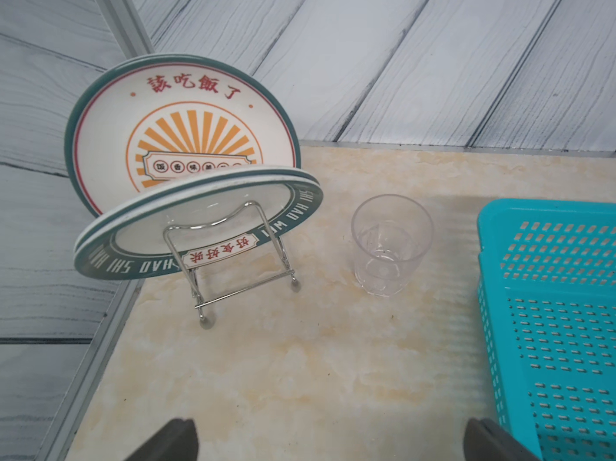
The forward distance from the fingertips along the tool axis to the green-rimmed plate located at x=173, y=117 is 20.9 centimetres.
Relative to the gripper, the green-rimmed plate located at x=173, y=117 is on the left.
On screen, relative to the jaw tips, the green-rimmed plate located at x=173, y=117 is higher.
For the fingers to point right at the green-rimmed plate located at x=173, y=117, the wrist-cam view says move up.
